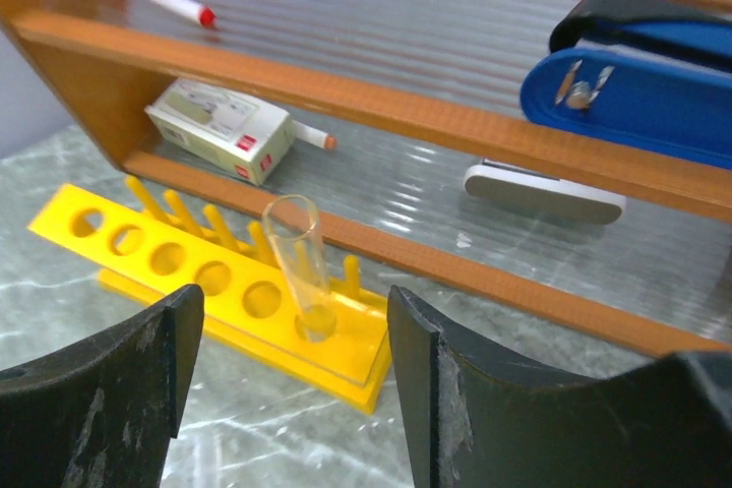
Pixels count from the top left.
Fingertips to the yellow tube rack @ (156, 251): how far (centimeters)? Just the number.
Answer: 14.2
